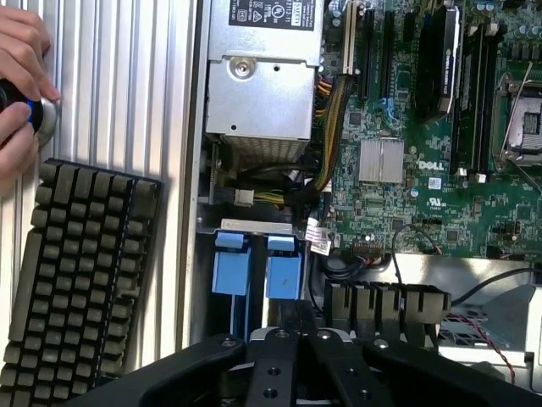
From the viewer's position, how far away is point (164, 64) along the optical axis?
366 millimetres

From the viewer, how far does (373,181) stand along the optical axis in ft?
1.129

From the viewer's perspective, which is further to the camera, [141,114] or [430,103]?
[141,114]

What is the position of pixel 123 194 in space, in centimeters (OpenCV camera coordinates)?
(-14.9, -1.3, 33.7)

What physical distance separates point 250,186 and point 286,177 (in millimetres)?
35

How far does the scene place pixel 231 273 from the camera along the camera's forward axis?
21.0 centimetres

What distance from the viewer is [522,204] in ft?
1.136

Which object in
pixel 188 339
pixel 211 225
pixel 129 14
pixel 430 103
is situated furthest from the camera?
pixel 129 14

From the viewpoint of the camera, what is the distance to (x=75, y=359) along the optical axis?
13.37 inches

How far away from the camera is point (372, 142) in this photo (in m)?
0.339

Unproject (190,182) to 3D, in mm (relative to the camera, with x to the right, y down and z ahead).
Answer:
(-47, -14, 195)

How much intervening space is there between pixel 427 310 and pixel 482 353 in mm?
54

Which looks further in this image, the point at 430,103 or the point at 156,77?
the point at 156,77

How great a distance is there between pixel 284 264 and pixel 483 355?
0.193 meters

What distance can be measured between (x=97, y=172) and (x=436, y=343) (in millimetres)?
353

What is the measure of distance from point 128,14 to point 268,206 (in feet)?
0.902

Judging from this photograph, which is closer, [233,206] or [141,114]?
[233,206]

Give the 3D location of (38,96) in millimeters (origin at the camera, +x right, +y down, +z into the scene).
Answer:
(-243, -116, 345)

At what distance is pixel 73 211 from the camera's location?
0.335 m

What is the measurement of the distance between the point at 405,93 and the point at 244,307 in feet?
0.875

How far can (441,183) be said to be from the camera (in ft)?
1.135

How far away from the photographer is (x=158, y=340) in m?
0.371

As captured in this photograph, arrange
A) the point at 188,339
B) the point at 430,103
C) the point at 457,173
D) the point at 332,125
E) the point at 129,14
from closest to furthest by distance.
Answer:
the point at 188,339 < the point at 332,125 < the point at 430,103 < the point at 457,173 < the point at 129,14
